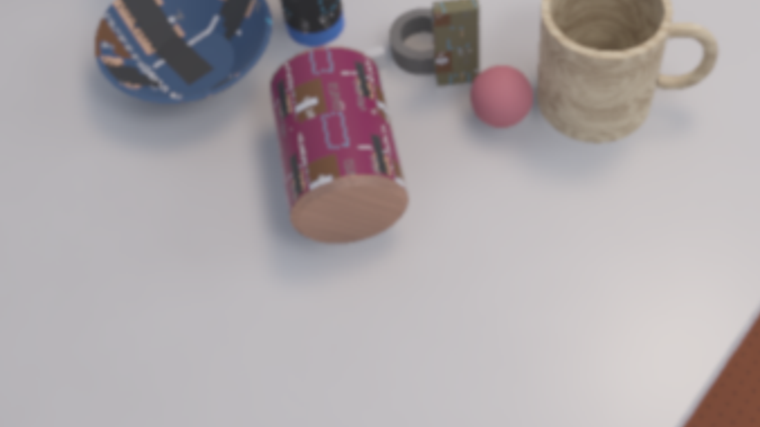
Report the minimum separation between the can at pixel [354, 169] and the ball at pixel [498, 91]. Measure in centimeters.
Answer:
5.8
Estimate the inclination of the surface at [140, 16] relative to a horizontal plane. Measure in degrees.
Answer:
49
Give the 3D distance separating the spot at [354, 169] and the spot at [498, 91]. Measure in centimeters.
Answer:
12.4
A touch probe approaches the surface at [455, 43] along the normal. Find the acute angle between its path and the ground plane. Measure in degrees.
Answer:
0
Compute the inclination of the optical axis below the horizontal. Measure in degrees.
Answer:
59
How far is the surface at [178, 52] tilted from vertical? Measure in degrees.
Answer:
90
